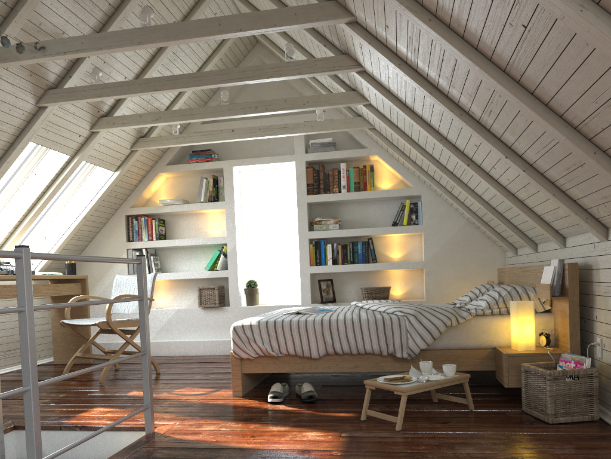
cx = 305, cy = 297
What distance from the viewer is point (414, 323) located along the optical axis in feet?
9.32

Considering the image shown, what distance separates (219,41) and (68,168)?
1.62m

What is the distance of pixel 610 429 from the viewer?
219 cm

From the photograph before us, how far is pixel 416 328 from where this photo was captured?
2822 millimetres

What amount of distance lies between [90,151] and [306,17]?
2.36 metres

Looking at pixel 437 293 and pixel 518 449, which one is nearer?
pixel 518 449

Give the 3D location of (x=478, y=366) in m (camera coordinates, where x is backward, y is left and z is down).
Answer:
(-2.89, -0.95, 0.38)

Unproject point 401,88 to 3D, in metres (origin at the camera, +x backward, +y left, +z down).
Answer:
(-2.81, -0.51, -1.12)

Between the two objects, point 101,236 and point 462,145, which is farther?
point 101,236

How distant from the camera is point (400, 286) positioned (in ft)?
16.2

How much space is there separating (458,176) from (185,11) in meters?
2.30

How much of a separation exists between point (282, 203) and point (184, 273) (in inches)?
46.8

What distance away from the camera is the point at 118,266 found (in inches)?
205

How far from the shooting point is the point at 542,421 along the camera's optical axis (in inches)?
93.4

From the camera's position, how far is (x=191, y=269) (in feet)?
17.3

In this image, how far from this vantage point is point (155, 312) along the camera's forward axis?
5.16 metres

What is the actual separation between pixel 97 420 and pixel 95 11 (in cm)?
243

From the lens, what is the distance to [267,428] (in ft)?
7.95

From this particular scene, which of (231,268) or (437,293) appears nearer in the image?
(437,293)

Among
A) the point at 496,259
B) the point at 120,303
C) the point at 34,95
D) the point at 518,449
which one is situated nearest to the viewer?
the point at 518,449

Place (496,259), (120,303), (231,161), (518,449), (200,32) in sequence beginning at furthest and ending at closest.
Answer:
(231,161), (496,259), (120,303), (200,32), (518,449)

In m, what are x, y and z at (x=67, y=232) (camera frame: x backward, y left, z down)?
(-4.76, 2.15, -0.59)

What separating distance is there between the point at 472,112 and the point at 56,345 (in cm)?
412
